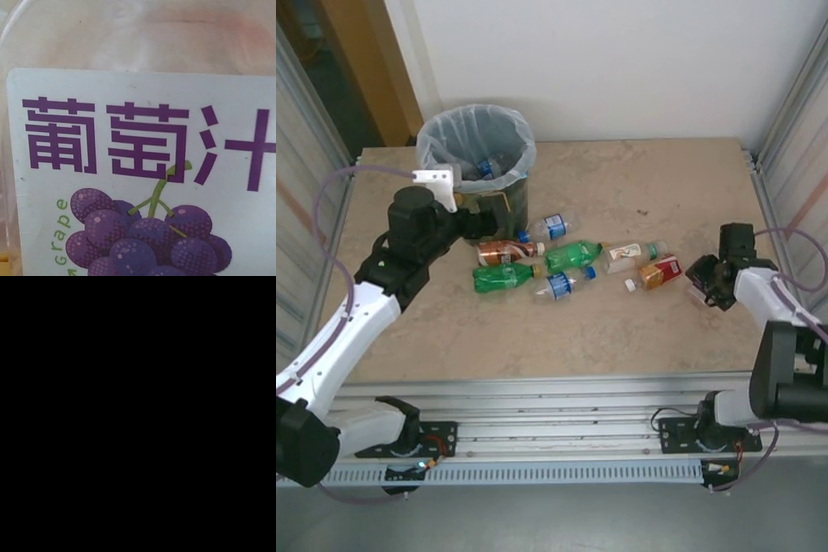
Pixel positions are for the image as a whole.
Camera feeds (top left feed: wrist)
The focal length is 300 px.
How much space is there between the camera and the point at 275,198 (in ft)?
0.173

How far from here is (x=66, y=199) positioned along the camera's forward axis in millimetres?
61

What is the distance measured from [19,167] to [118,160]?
2.1cm

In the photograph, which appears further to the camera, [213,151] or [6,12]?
[6,12]

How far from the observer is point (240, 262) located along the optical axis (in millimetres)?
54

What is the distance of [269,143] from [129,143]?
25mm

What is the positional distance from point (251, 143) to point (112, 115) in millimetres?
26

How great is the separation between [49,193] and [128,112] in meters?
0.023

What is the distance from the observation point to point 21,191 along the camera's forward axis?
62 mm

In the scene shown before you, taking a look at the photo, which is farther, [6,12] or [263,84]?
[6,12]

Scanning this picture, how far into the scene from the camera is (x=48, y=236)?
6.1cm

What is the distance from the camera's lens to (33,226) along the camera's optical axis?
62mm

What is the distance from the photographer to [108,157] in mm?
58

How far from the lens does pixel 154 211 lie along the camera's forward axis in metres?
0.057

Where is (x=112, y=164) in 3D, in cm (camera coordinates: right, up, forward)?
(-0.5, -0.5, 5.8)

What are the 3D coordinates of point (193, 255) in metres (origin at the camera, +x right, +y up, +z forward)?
(0.011, -0.022, 0.056)

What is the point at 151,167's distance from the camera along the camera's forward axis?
5.7cm

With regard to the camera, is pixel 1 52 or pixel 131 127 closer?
pixel 131 127

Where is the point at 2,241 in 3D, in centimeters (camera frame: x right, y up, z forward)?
(-7.8, -6.0, 17.4)

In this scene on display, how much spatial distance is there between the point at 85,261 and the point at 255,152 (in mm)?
39
